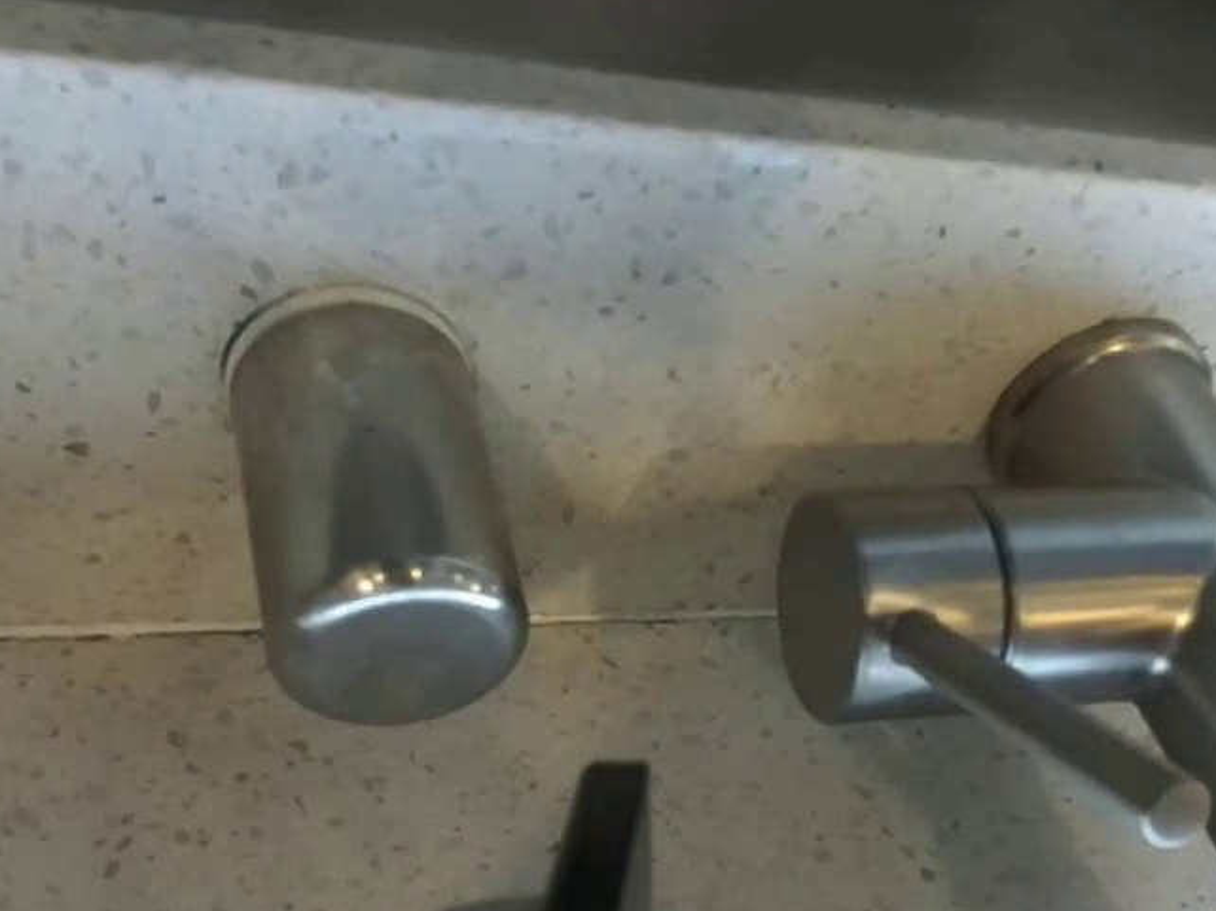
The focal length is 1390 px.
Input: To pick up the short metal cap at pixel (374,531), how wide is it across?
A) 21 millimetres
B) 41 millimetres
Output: B
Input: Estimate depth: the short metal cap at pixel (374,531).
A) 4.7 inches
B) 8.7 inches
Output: B
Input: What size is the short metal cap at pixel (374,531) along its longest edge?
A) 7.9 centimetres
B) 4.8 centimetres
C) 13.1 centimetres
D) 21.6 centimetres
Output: A
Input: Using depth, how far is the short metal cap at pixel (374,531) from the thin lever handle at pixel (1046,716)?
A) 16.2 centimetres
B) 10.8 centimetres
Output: B
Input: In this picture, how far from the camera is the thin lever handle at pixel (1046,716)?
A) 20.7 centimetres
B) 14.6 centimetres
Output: A
